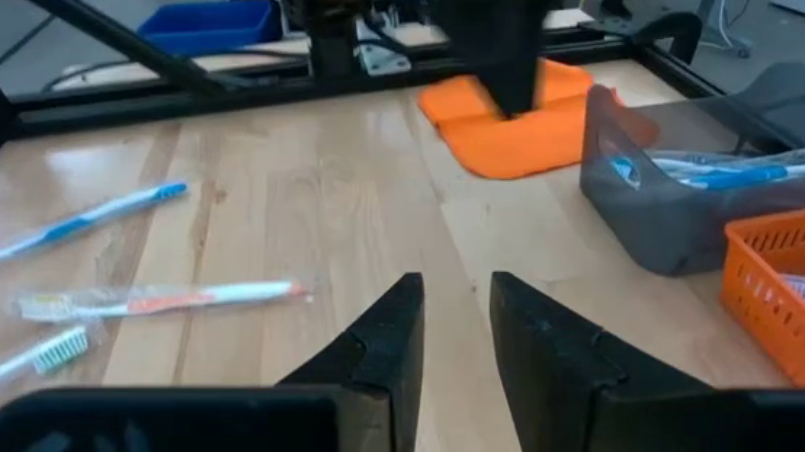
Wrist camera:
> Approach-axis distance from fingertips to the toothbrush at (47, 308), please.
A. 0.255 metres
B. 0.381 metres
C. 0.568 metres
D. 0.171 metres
D
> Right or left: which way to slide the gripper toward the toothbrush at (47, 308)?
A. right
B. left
B
